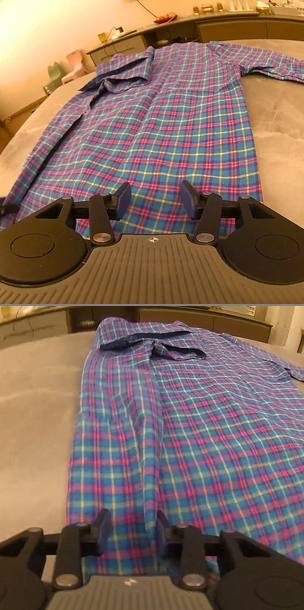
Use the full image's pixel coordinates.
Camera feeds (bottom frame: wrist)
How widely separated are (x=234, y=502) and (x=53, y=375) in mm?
379

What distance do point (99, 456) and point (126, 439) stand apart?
1.35 inches

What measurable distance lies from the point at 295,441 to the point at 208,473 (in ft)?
0.471

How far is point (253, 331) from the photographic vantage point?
1.390 meters

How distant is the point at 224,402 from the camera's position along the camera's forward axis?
278 millimetres

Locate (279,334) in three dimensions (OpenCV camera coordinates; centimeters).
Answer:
(116.6, -110.0, 139.6)

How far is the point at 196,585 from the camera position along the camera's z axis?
0.057 m

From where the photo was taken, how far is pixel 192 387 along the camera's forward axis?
301 millimetres

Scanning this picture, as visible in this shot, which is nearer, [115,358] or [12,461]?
[12,461]

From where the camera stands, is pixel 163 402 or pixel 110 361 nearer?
pixel 163 402

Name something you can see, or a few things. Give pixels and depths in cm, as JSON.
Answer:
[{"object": "sideboard", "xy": [187, 316], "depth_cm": 128.2}]

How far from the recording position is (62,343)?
18.99 inches

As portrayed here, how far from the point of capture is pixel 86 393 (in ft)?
0.845

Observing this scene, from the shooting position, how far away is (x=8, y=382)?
1.131 ft

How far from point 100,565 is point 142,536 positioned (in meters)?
0.037

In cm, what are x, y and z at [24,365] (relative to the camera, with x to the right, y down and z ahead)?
(-29.2, -22.0, 39.5)

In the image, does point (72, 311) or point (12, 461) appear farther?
point (72, 311)

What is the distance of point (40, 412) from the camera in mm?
283
